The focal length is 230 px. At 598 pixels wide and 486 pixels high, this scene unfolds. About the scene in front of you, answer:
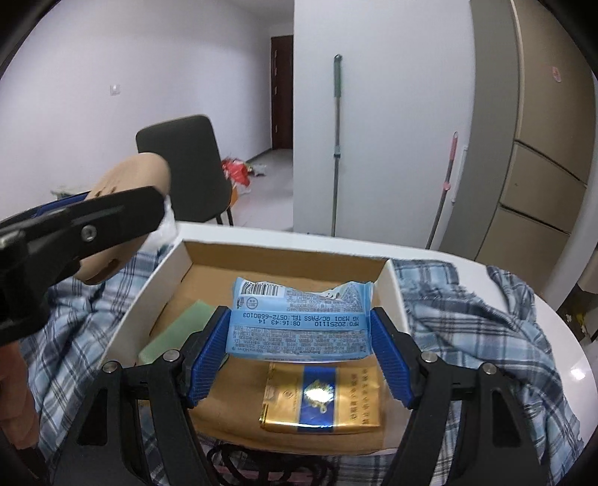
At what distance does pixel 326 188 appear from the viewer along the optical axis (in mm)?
1278

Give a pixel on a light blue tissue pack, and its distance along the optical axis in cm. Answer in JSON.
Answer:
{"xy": [301, 320], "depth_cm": 10.3}

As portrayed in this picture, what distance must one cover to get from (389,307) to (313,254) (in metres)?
0.095

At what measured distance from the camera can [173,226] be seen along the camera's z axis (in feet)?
1.133

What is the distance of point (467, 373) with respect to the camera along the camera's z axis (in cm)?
5.9

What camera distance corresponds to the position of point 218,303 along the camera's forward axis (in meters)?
0.231

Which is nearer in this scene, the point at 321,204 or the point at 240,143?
the point at 321,204

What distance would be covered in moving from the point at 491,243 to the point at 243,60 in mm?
3366

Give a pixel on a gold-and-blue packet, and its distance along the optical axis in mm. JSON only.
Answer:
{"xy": [323, 398], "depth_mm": 141}

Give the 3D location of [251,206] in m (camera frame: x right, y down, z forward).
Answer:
(-0.436, -0.404, 2.114)

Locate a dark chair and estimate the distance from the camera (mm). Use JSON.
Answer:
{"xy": [183, 168], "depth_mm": 848}

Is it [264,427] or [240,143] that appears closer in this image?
[264,427]

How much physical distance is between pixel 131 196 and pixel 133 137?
6.293 ft

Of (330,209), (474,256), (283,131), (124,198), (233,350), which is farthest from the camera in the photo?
(283,131)

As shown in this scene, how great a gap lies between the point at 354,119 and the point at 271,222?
1.098 m

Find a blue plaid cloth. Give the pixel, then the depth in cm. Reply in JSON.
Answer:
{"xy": [467, 325], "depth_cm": 18.1}

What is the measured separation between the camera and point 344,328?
10.2cm

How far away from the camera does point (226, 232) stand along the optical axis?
1.184ft

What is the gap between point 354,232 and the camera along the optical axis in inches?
54.42

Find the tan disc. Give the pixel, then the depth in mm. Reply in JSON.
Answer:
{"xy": [127, 179], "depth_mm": 92}

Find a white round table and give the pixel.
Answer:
(568, 359)

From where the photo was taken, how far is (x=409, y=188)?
1.123m

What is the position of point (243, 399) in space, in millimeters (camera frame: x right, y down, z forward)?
(-43, 120, 153)
